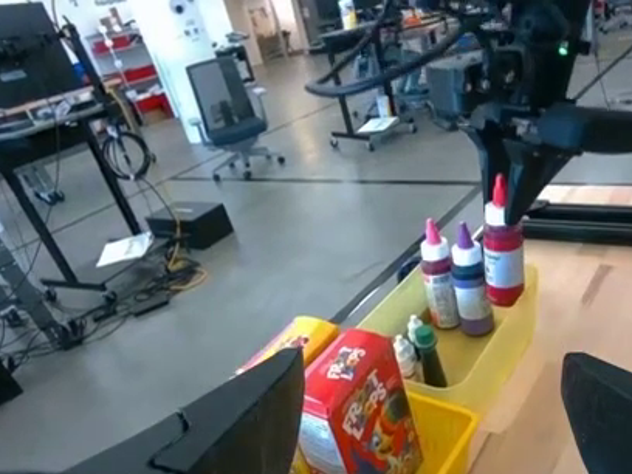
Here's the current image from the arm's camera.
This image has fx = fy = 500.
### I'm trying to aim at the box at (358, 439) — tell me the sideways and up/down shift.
left: 3.0 cm; down: 14.4 cm

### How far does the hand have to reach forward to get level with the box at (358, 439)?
roughly 16.7 cm

